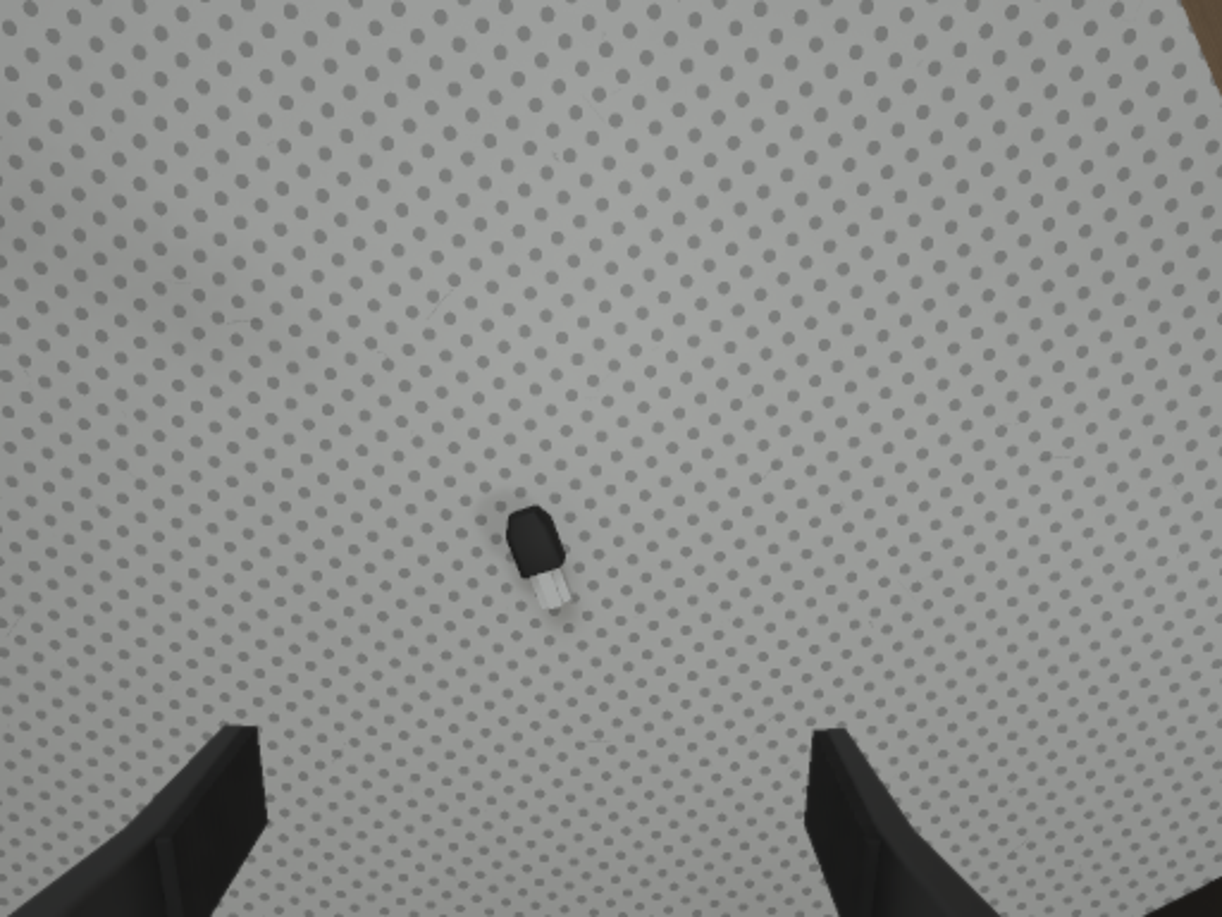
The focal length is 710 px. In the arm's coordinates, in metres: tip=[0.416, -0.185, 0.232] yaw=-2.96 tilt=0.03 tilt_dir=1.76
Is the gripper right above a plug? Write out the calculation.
Plug: at (540, 555)
Where the gripper would land: (568, 518)
Error right in the image ≈ -0.009 m
Error up in the image ≈ -0.009 m
Image right, in the arm's axes = (cos(yaw), sin(yaw)) = (cos(-2.96), sin(-2.96)) = (-0.984, -0.181)
Image up, in the arm's axes = (-sin(yaw), cos(yaw)) = (0.181, -0.984)
Move = error right × image right + error up × image up = -0.009 × (-0.984, -0.181) + (-0.009) × (0.181, -0.984) = (0.007, 0.010) m
New position = tip + move = (0.416, -0.185) + (0.007, 0.010) = (0.423, -0.175) m
Length of the move = √(0.007² + 0.010²) = 0.012 m
Lined up (within 0.02 m)? 0.012 < 0.02, so yes
